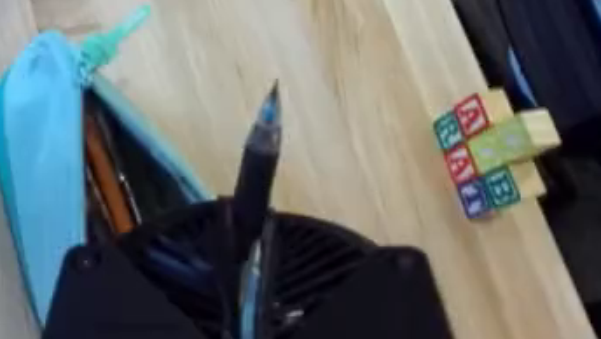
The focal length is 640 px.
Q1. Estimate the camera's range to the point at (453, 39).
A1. 25.0 in

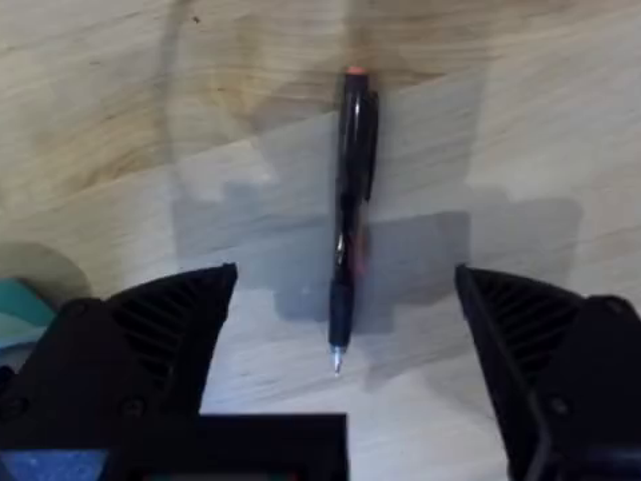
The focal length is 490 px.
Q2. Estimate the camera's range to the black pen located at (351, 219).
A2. 8.6 in

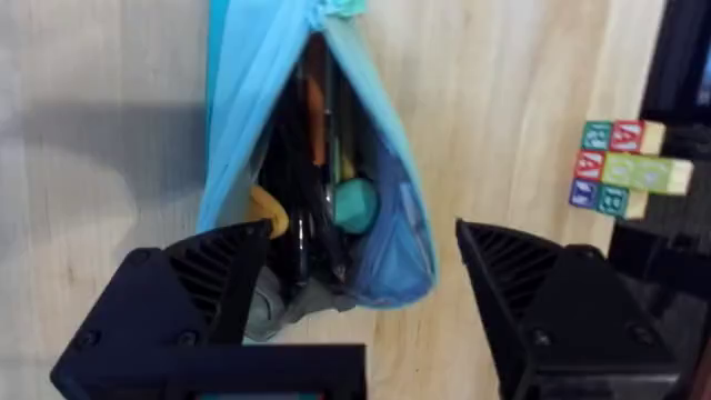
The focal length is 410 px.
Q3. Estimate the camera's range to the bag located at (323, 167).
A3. 10.1 in

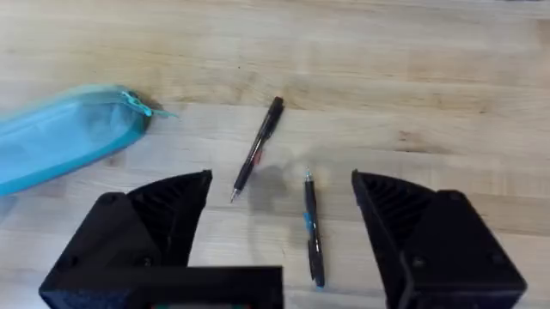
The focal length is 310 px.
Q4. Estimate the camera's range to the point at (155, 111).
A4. 16.2 in

